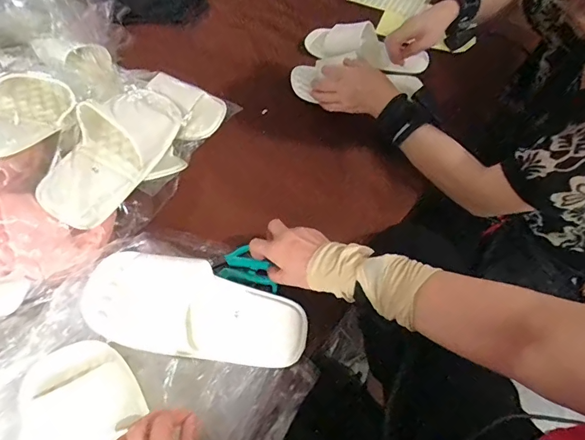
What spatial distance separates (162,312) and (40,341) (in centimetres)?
14.4

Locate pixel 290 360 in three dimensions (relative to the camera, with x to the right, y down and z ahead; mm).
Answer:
(-2, 173, 512)

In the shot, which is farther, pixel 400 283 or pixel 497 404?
pixel 497 404

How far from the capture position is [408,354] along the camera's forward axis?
0.678m

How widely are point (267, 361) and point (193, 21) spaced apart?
0.763 meters

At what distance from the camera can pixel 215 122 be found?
28.18 inches

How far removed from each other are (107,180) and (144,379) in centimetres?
26.2

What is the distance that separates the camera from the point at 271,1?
974mm

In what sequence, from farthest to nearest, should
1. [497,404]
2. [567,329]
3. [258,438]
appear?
[497,404] → [258,438] → [567,329]

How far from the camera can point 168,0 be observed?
3.010 feet

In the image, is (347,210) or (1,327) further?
(347,210)

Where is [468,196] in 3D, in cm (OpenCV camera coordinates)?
(27.3, -3.6, 64.3)

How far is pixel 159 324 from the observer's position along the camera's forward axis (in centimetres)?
50.2

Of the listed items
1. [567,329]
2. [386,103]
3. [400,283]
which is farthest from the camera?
[386,103]

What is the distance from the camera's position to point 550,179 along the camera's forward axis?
573mm

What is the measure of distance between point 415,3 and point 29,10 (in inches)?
32.16

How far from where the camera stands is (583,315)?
34.1 centimetres

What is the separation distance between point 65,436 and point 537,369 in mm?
464

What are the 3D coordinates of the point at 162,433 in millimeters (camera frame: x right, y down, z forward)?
(-116, 191, 370)

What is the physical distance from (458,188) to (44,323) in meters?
0.604

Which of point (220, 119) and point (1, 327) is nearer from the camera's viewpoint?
point (1, 327)

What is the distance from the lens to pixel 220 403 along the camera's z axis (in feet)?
1.558

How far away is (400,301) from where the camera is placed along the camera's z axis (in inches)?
16.89
